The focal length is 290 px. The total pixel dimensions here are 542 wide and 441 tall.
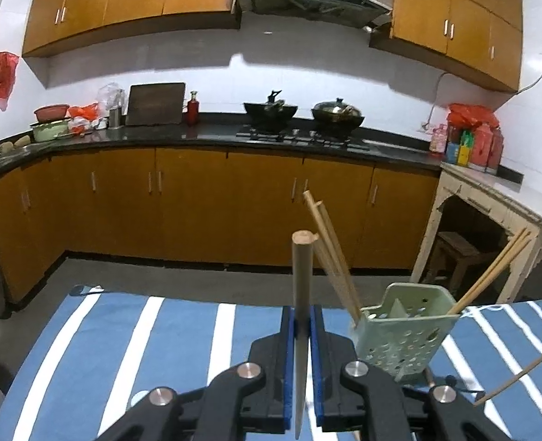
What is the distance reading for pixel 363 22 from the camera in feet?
4.681

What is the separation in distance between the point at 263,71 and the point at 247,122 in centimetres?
36.4

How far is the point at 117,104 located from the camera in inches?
65.93

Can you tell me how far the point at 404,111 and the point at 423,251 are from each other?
1.028 metres

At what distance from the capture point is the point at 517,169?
1.431m

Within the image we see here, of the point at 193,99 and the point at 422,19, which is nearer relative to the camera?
the point at 422,19

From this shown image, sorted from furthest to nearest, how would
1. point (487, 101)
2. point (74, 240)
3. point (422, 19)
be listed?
point (487, 101) → point (74, 240) → point (422, 19)

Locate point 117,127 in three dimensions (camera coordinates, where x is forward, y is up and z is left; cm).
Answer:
(171.5, 66.3, 108.7)

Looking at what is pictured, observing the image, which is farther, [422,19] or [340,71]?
[340,71]

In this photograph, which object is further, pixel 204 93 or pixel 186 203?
pixel 204 93

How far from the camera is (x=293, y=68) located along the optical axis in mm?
1692

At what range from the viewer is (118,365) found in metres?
0.322

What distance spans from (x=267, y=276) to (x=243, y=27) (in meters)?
1.619

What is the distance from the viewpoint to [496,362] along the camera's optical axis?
1.128 ft

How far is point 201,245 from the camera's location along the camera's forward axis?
156.9 centimetres

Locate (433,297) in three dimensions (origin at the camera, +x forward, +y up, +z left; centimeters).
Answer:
(32.0, -9.9, -21.2)

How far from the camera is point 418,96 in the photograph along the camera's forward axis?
1743mm

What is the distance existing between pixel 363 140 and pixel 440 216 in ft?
2.423

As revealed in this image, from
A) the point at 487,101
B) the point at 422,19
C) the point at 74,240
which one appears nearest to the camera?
the point at 422,19

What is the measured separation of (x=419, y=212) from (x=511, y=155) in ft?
3.225

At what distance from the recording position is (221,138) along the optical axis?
1383 millimetres

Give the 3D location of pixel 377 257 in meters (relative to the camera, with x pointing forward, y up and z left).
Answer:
(1.629, -0.221, -0.641)

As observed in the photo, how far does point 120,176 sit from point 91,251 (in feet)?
1.925
